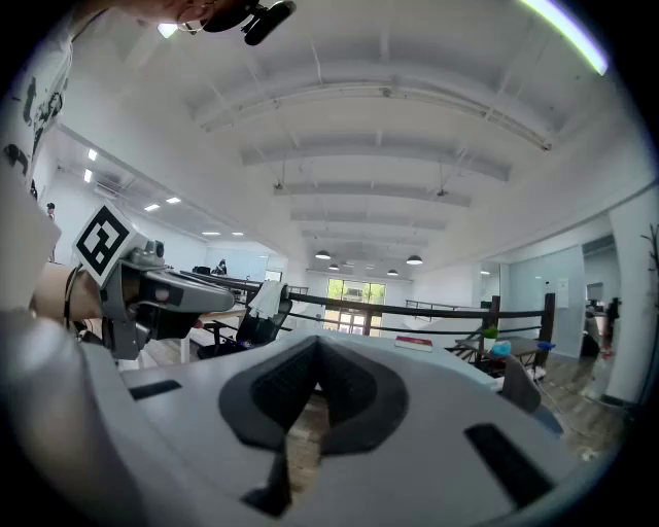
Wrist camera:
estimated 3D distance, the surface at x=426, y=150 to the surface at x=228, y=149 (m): 4.03
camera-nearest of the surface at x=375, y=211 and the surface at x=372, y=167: surface at x=372, y=167
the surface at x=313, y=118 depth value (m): 2.08
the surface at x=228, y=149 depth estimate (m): 2.58
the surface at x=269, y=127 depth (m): 2.23
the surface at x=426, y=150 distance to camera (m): 2.26
